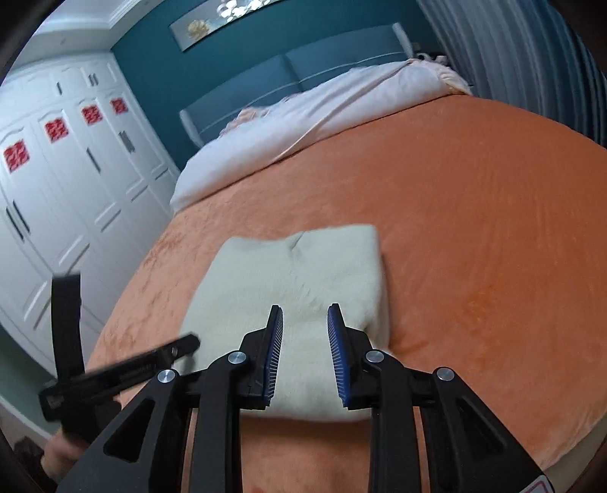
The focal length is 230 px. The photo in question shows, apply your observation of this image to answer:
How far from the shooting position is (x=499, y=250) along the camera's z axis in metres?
0.224

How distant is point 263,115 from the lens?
1.412 metres

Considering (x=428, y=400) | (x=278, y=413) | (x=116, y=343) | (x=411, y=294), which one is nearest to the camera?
(x=428, y=400)

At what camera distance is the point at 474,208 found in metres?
0.295

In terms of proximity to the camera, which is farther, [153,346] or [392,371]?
[153,346]

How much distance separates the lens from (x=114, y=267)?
1.155 meters

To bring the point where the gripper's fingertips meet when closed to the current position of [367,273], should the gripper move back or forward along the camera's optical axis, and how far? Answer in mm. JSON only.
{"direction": "forward", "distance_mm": 92}

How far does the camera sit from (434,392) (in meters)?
0.062

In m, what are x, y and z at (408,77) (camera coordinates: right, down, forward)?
(0.544, -0.936, 0.887)

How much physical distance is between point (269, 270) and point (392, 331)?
0.152 metres

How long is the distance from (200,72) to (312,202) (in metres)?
1.893

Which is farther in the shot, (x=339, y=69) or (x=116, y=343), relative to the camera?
(x=339, y=69)

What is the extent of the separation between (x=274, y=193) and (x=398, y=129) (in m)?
0.513

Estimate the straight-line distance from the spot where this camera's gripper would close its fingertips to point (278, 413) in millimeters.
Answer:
92

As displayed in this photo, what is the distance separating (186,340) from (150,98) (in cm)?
245.9

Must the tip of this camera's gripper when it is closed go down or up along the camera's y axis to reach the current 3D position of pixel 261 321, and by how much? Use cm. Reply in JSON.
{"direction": "down", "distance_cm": 2.6}

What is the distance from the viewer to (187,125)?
62.42 inches

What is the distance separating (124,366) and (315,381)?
0.142 metres

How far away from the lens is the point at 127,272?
4.127 feet

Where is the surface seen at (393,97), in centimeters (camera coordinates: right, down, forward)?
(43.2, -76.7, 89.2)

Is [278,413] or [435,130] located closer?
[278,413]

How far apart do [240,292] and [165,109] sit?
2273 millimetres

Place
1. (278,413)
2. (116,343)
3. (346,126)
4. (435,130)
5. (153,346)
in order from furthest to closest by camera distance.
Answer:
(346,126) > (435,130) > (116,343) > (153,346) > (278,413)

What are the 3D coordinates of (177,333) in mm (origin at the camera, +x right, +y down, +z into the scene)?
(-237, 146, 375)

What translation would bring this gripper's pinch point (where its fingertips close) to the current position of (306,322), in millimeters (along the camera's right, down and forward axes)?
(0, 22, 70)

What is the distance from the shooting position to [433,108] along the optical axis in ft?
2.630

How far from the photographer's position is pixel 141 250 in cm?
142.9
